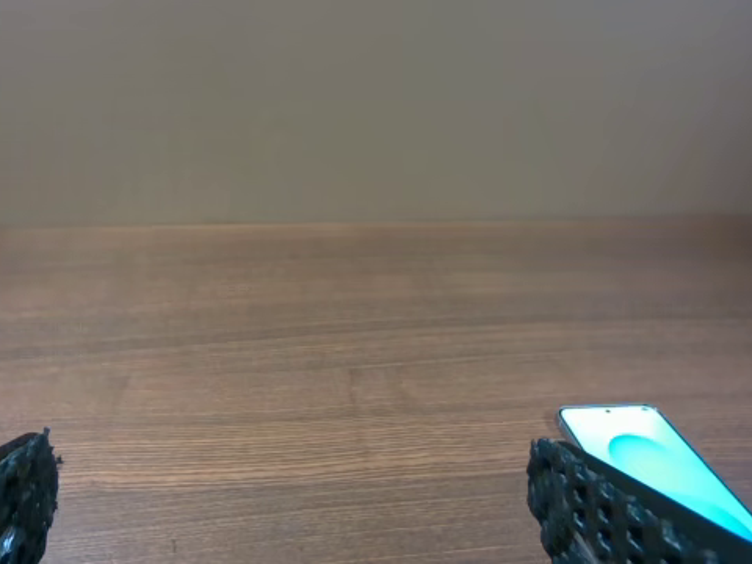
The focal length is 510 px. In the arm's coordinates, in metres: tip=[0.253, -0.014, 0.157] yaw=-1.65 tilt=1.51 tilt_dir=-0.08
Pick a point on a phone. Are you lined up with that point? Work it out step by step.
Phone: at (624, 433)
Going straight down, the gripper lands: below the image
Gap right in the image ≈ 0.208 m
Gap up in the image ≈ 0.169 m
Image right, in the arm's axes = (cos(yaw), sin(yaw)) = (cos(-1.65), sin(-1.65)) = (-0.079, -0.997)
Image up, in the arm's axes = (-sin(yaw), cos(yaw)) = (0.997, -0.079)
Move = gap right × image right + gap up × image up = 0.208 × (-0.079, -0.997) + 0.169 × (0.997, -0.079) = (0.152, -0.221) m
New position = tip + move = (0.253, -0.014) + (0.152, -0.221) = (0.405, -0.235) m
Distance to move = √(0.152² + (-0.221)²) = 0.268 m
Lined up (within 0.02 m)? 0.268 ≥ 0.02, so no
